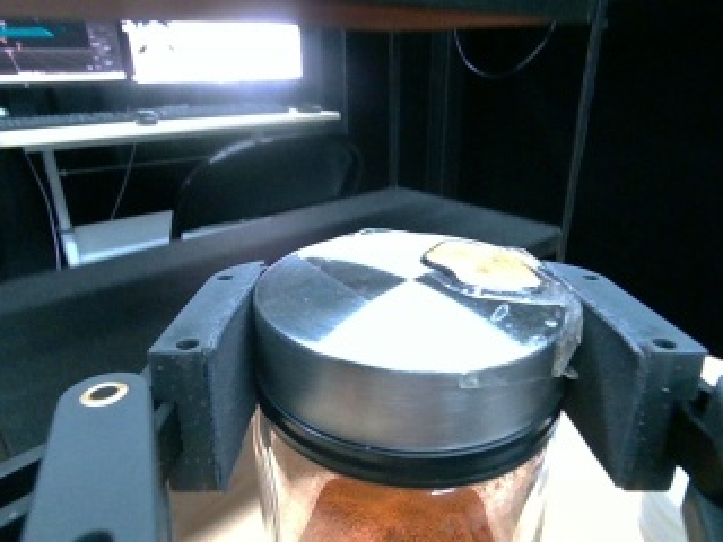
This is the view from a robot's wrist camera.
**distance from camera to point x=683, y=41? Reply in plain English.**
The depth is 1.02m.

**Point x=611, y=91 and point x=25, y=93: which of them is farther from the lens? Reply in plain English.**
Point x=25, y=93 is further away.

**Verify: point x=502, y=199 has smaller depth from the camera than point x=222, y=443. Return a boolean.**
false

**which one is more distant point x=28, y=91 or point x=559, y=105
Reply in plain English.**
Probably point x=28, y=91.

